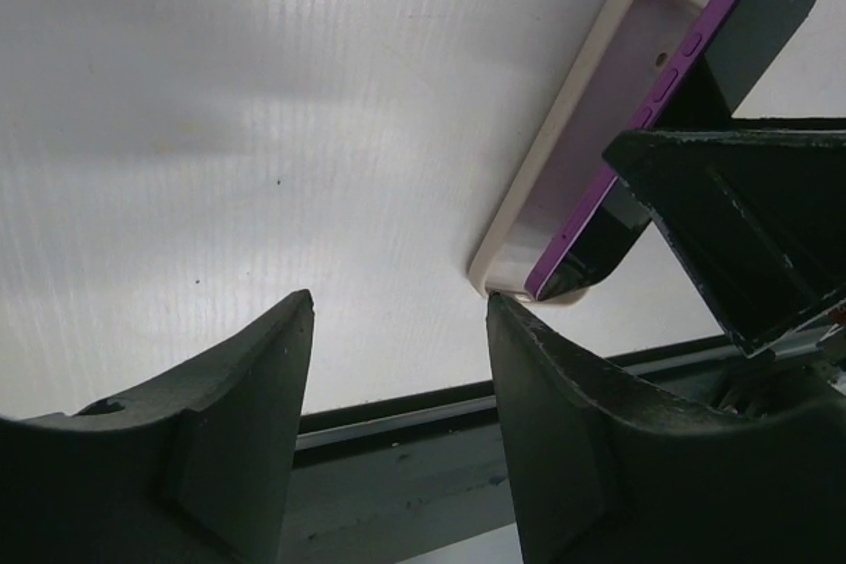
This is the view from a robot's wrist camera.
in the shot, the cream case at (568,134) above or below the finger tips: above
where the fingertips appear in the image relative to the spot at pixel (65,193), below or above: below
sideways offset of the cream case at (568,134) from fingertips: 71 millimeters to the right
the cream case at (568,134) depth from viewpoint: 230 millimeters
